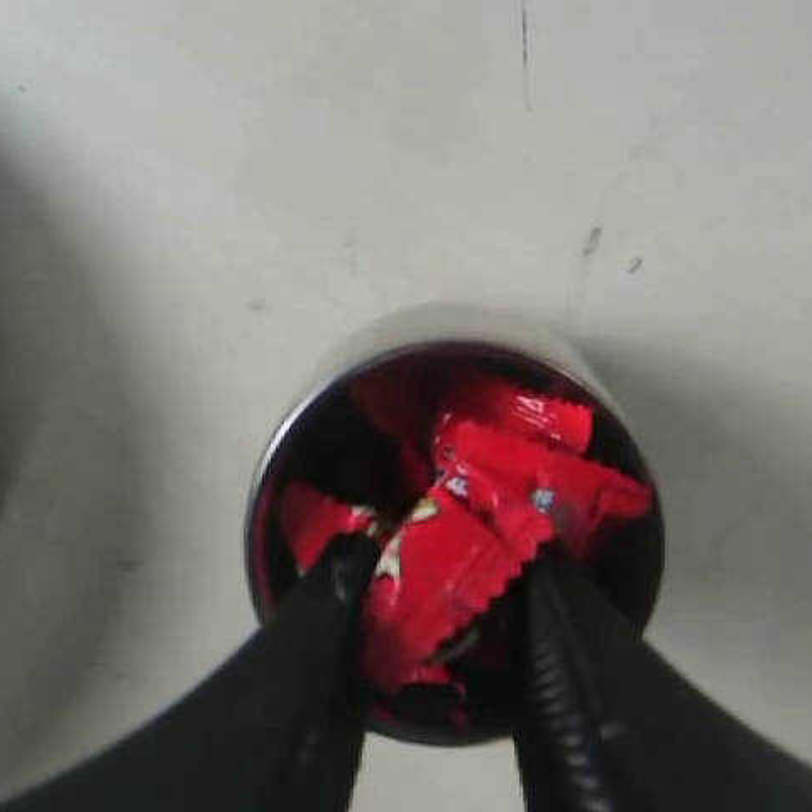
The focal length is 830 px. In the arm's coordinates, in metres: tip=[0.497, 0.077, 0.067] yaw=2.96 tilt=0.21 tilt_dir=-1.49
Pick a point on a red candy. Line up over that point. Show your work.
Red candy: pixel (459, 587)
Going straight down, the gripper lands at: (449, 592)
Offset right in the image ≈ 0.002 m
Offset up in the image ≈ 0.007 m
Image right, in the arm's axes = (cos(yaw), sin(yaw)) = (cos(2.96), sin(2.96)) = (-0.984, 0.181)
Image up, in the arm's axes = (-sin(yaw), cos(yaw)) = (-0.181, -0.984)
Move = offset right × image right + offset up × image up = 0.002 × (-0.984, 0.181) + 0.007 × (-0.181, -0.984) = (-0.003, -0.007) m
Target = tip + move = (0.497, 0.077) + (-0.003, -0.007) = (0.494, 0.070) m
Distance to move = √((-0.003)² + (-0.007)²) = 0.008 m
Lined up already (within 0.02 m)? 0.008 < 0.02, so yes
